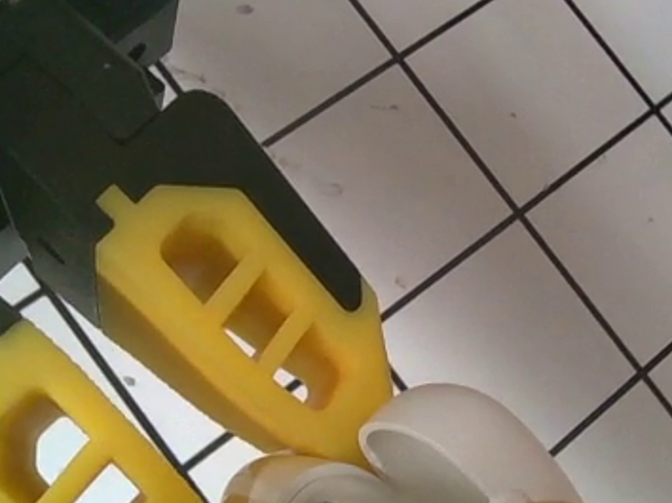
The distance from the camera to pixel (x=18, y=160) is 89 millimeters.
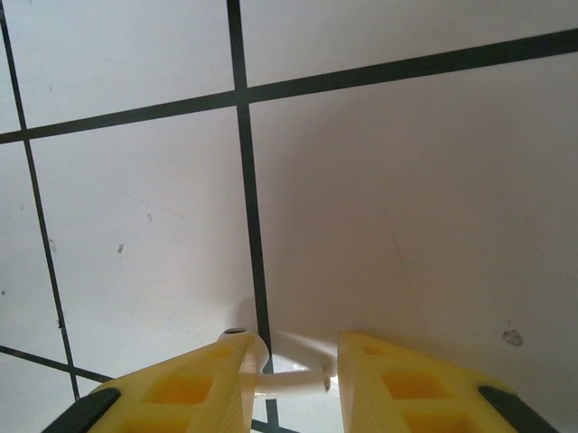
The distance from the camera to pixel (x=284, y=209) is 94 millimeters.
